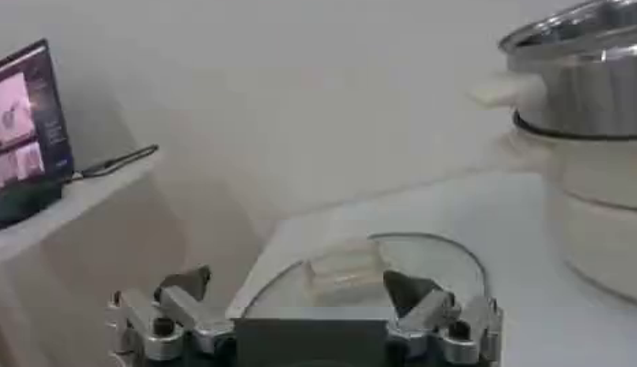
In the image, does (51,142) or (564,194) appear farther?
(51,142)

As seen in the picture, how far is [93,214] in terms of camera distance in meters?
0.979

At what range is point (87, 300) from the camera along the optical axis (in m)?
1.079

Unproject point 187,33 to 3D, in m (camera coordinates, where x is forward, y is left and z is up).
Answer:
(0.787, 0.238, 0.272)

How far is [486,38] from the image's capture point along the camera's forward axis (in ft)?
2.274

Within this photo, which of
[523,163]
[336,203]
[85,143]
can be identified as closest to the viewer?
[523,163]

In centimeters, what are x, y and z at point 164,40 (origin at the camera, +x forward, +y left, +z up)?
(80.2, 28.6, 26.6)

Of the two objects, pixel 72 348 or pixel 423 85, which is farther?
pixel 72 348

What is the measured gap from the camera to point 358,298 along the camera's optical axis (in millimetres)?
521

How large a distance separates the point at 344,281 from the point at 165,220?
0.564 meters

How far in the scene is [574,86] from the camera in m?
0.331

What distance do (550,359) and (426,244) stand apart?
0.234m

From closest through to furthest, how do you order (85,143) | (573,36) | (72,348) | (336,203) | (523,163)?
(523,163)
(573,36)
(336,203)
(85,143)
(72,348)

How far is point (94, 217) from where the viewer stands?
3.219ft

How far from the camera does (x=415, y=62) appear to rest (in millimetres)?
726

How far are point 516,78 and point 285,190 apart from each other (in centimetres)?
54.1

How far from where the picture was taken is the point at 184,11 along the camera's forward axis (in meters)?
0.775

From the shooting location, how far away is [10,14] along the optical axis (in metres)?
0.851

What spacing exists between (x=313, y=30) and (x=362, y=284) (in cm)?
43.9

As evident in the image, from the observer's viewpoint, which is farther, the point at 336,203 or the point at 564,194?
the point at 336,203

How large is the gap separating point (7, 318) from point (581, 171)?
54.58 inches

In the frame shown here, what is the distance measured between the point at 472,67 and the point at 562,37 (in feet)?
0.737

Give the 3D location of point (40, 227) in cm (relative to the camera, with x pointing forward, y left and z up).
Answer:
(47.8, 31.2, -4.9)
